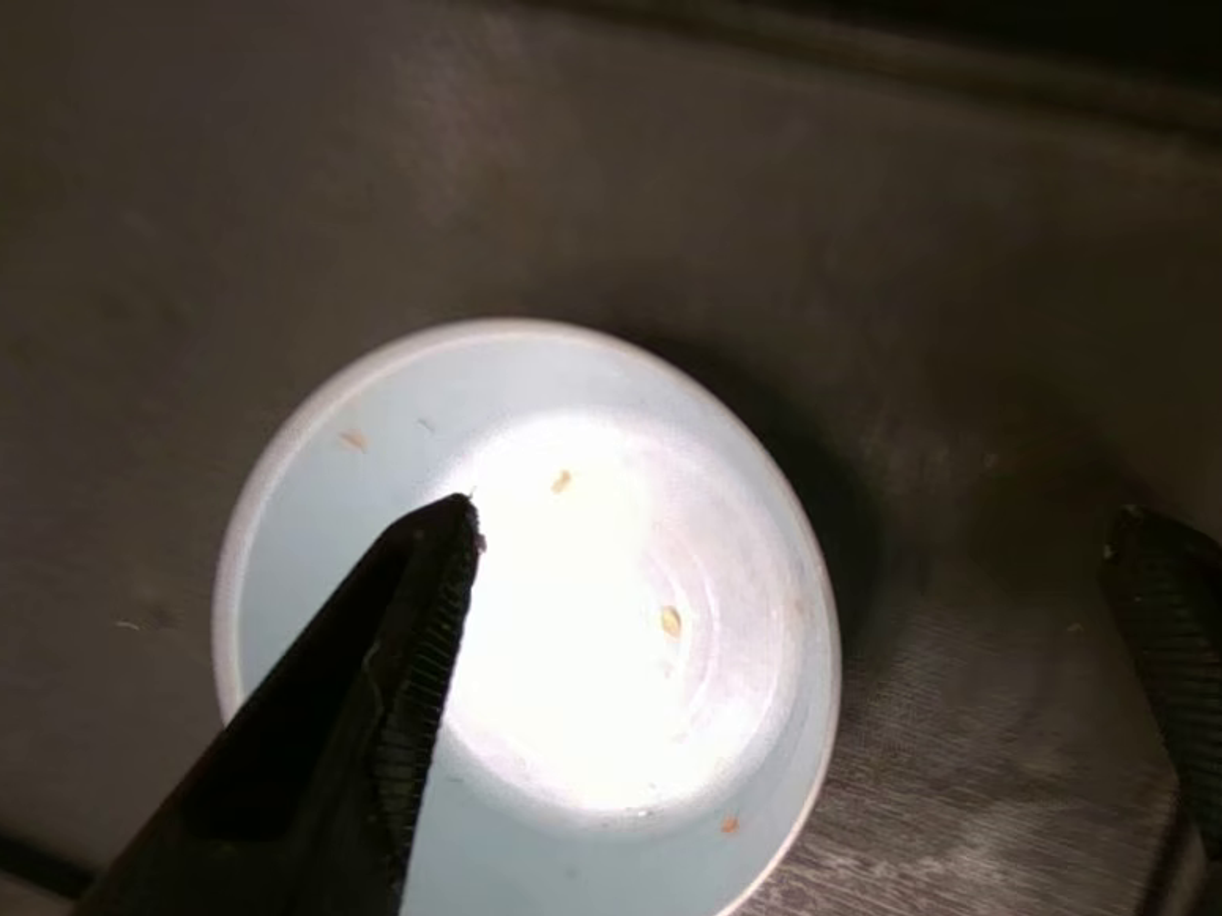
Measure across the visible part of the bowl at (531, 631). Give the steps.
True size: about 13.1 cm
Endpoints: (336, 377), (740, 902)
Size in the image = sqrt((740 - 336)^2 + (902 - 377)^2) = 662 px
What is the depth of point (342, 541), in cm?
22.5
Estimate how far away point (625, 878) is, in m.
0.22
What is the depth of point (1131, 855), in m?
0.21
